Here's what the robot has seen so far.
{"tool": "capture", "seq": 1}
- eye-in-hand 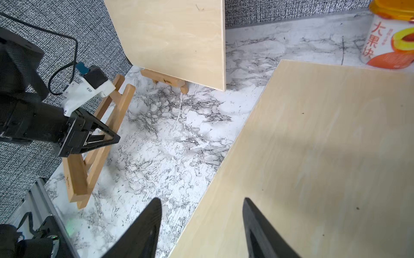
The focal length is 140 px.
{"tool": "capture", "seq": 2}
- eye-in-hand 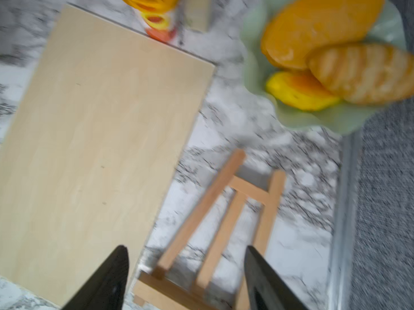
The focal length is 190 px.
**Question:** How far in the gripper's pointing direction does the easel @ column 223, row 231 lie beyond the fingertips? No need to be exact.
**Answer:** About 157 mm.

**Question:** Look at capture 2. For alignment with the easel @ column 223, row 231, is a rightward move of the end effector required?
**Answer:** Yes.

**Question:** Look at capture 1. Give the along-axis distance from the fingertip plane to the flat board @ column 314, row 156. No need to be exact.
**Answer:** About 128 mm.

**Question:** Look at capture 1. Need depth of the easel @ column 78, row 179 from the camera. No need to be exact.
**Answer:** About 295 mm.

